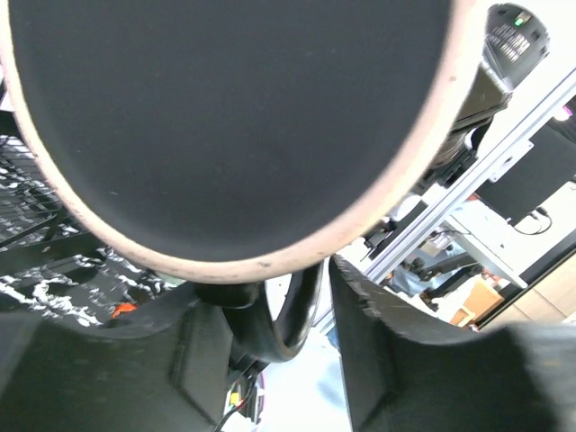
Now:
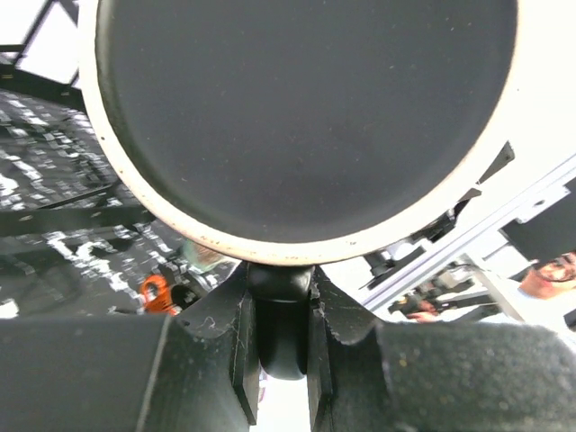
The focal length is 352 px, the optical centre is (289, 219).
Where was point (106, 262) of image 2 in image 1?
[67, 298]
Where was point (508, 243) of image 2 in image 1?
[483, 204]
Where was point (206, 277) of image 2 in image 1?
hidden
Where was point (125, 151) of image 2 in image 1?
moved
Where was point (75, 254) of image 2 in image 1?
[30, 296]
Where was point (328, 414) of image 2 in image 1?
on the gripper
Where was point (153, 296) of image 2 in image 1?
hidden
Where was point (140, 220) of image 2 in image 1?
[101, 245]
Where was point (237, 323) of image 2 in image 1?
on the gripper
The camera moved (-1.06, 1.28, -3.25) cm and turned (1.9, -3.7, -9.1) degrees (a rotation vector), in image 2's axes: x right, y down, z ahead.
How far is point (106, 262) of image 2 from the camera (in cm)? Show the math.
Match in image 1: (67, 298)
Lens distortion: small
With the camera's turn undone = (67, 298) rotated by (-1.9, 3.7, 9.1) degrees = (86, 274)
Disparity in x = 86 - 106 = -20 px
Pixels from centre = 86 - 289 = -203 px
Depth = (focal length × move right - pixels from centre × move ahead) / disparity = (352 × (-1.06) - (-203) × (-3.25)) / (-20) = (-373.12 - 659.75) / (-20) = -1032.87 / (-20) = 51.6 cm
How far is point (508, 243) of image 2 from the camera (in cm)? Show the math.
Match in image 1: (483, 204)
Lens distortion: small
With the camera's turn undone = (483, 204) rotated by (-1.9, 3.7, 9.1) degrees = (513, 249)
Disparity in y = 249 - 243 = 6 px, too small to triangulate
Estimated depth ≈ 85.3 cm
